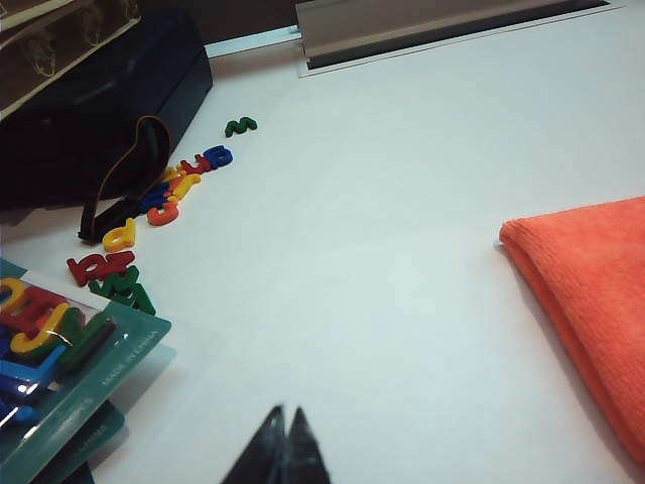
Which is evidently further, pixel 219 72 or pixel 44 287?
pixel 219 72

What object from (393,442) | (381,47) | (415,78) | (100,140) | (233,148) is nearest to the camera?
(393,442)

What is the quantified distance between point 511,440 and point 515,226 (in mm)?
119

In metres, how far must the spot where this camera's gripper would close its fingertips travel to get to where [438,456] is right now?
0.12

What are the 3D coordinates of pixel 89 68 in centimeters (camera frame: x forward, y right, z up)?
(40.6, -21.3, 15.5)

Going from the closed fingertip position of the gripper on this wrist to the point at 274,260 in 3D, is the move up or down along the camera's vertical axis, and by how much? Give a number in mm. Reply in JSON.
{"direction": "up", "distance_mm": 26}

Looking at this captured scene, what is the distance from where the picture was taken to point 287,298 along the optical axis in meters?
0.28

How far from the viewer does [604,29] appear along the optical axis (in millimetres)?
501

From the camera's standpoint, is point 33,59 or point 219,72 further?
point 219,72

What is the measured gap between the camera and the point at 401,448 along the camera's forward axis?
0.644 feet

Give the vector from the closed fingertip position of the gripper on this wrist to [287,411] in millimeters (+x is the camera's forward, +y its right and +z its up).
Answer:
(124, -11, -43)

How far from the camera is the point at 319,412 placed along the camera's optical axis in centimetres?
21.6

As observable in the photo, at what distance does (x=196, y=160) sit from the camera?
0.43 m

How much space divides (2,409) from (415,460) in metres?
0.18

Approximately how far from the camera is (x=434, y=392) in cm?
21.3

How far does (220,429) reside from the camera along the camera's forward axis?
21.9 centimetres

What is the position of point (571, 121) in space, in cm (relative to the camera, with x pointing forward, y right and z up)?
(36.8, 19.3, 9.7)

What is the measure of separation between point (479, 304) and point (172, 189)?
27.0cm

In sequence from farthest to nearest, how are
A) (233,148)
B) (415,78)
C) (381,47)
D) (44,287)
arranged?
(381,47) > (415,78) > (233,148) > (44,287)

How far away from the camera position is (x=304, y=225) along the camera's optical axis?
32.9 cm

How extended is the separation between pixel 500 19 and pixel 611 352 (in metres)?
0.52

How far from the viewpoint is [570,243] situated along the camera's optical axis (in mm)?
238

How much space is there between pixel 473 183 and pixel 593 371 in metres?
0.17

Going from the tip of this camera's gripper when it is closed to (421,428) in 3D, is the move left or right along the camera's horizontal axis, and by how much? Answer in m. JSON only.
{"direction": "right", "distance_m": 0.049}

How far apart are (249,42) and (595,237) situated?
574mm

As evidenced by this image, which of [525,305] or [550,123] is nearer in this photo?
[525,305]

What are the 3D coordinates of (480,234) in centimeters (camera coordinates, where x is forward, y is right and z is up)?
(28.8, 9.4, 0.6)
